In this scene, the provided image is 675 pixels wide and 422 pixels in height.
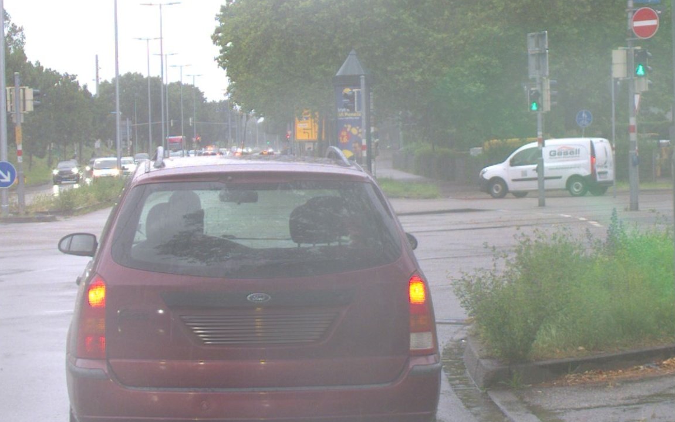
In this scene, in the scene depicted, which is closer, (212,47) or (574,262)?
(212,47)

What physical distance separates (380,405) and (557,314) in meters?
4.72

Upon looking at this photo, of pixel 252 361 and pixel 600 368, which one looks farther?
pixel 600 368

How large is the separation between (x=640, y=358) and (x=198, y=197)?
5.46 meters

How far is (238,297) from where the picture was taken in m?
8.12

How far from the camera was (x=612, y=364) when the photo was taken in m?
12.8

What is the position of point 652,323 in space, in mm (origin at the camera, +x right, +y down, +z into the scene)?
(2066, 731, 13245)

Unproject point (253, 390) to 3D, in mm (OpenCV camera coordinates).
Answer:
(-341, 719, 8145)

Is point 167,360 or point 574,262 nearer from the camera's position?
point 167,360

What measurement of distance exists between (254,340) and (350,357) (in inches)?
15.6

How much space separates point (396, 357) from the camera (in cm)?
828

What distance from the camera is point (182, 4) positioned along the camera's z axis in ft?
26.7

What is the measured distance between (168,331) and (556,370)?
4.95 metres

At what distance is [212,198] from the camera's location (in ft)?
26.8

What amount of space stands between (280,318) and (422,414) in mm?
690

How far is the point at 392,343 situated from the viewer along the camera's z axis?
8.20m

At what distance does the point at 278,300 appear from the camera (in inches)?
321

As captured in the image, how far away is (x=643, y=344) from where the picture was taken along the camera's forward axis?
13107mm

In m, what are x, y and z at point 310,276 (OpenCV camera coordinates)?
(-0.11, 0.26, 8.15)

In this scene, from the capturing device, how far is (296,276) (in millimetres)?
8164

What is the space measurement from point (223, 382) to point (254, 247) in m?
0.56

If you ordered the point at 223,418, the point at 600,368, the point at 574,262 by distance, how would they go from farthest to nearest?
the point at 574,262, the point at 600,368, the point at 223,418

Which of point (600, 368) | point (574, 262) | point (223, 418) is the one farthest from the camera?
point (574, 262)
